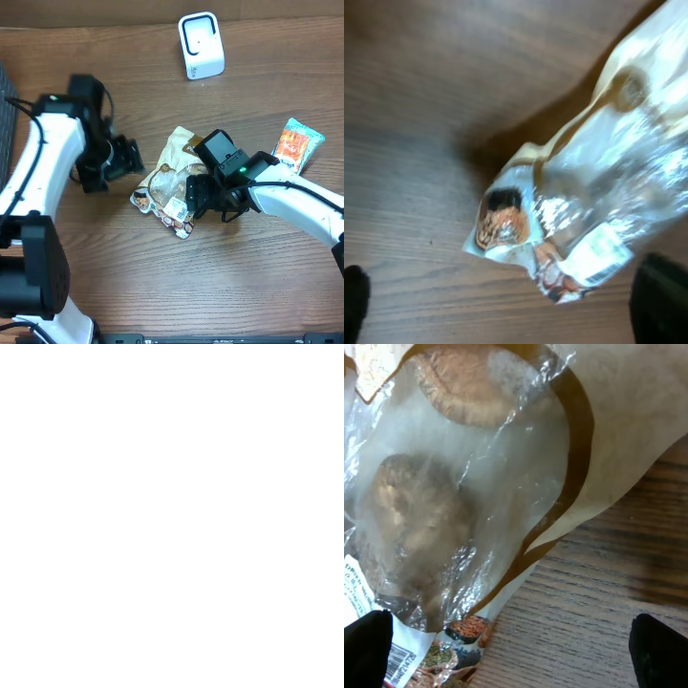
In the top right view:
Are my finger tips less than 5 cm off from the bag at pixel <636, 164>? Answer yes or no.
no
